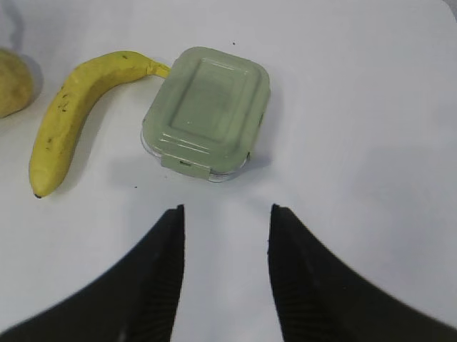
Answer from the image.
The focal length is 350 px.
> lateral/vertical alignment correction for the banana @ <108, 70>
Left: 12.0 cm / up: 0.3 cm
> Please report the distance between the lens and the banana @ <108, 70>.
Roughly 37.4 cm
